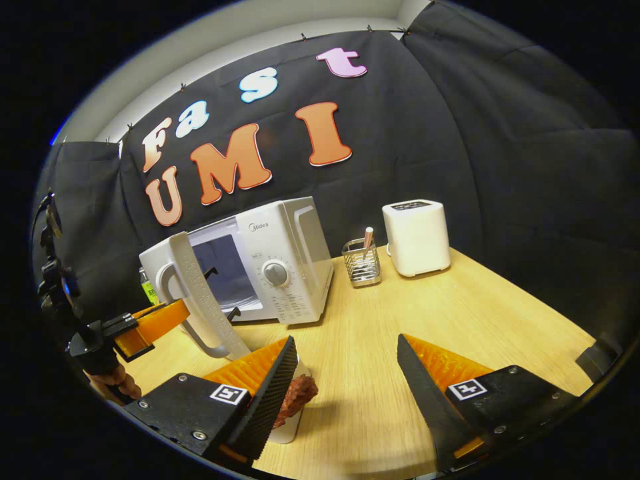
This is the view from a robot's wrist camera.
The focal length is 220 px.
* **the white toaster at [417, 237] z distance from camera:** 39.8 cm
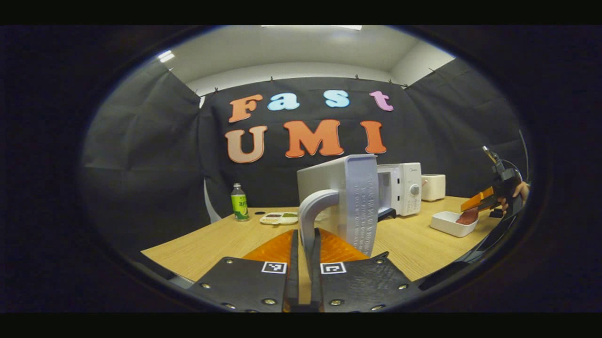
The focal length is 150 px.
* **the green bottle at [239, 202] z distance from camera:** 60.1 cm
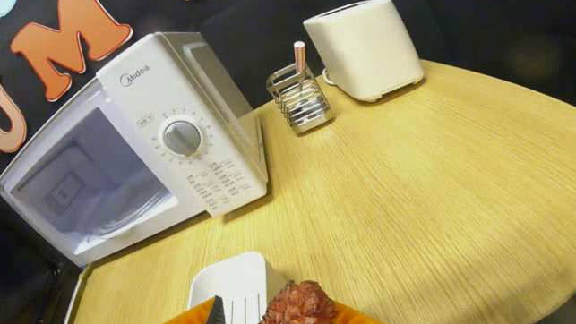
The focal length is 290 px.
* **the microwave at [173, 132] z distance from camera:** 27.7 cm
